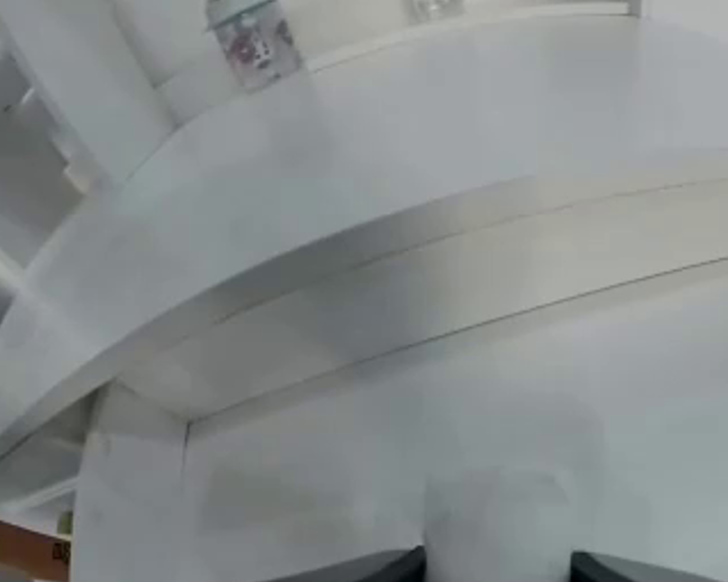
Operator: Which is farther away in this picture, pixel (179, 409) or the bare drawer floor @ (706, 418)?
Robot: pixel (179, 409)
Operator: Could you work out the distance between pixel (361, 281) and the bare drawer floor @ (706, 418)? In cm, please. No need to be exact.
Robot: 22 cm
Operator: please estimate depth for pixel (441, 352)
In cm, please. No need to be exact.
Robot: 23 cm
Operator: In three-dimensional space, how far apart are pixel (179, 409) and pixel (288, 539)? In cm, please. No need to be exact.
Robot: 14 cm
